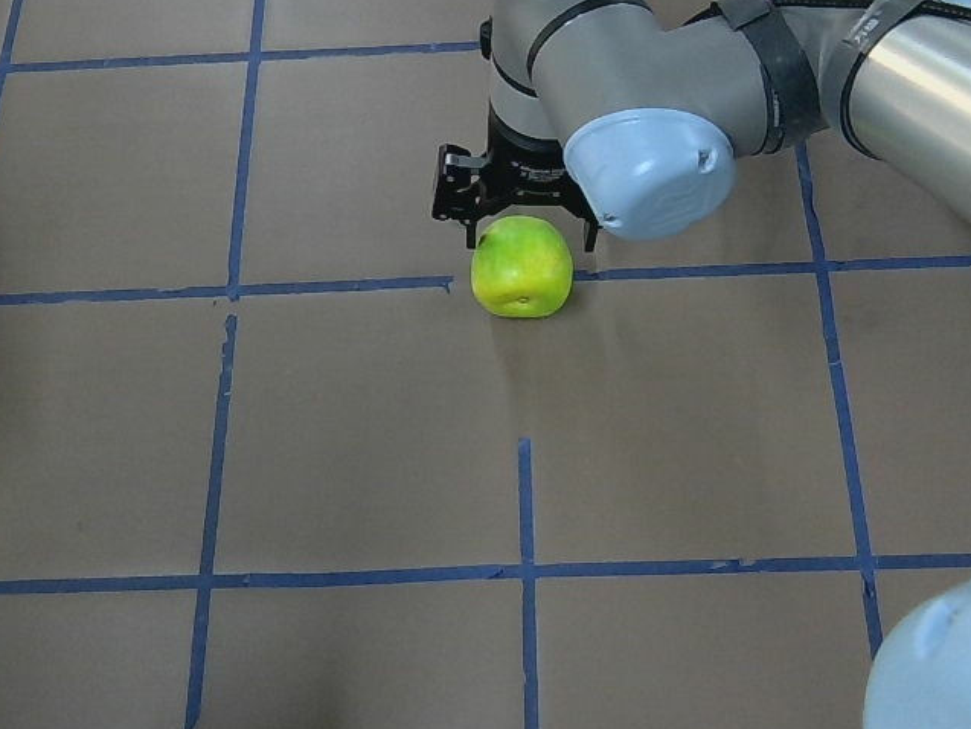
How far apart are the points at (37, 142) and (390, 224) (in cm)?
34.2
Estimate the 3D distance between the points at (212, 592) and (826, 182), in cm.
59.6
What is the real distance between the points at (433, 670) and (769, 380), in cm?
33.6
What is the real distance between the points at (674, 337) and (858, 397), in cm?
14.9
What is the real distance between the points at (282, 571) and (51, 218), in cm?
38.6
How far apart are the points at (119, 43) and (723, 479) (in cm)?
68.1
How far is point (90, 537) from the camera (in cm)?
81.1
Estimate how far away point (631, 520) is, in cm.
79.7
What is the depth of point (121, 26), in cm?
102.2
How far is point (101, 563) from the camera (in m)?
0.804
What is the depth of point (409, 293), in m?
0.885
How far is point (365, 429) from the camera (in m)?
0.836
